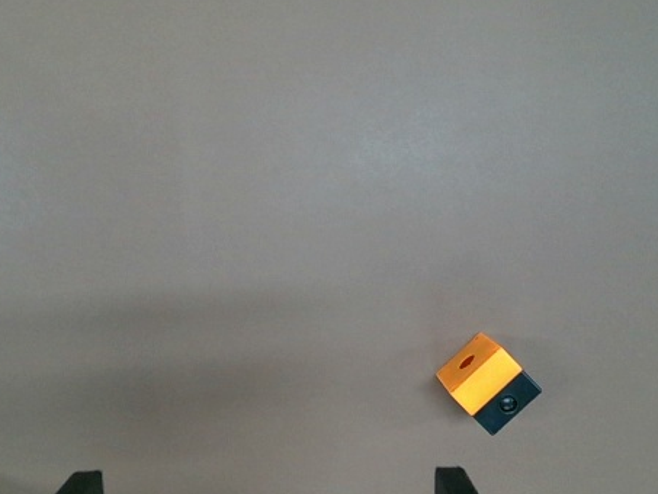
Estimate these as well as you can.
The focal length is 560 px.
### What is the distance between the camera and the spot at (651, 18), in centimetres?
62.2 centimetres

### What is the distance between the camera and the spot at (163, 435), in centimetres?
64.4 centimetres

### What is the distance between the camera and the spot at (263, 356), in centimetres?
64.0 centimetres

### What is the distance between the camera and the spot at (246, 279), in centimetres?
63.3 centimetres

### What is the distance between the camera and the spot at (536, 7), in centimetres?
61.8 centimetres

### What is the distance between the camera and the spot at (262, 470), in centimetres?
65.2 centimetres

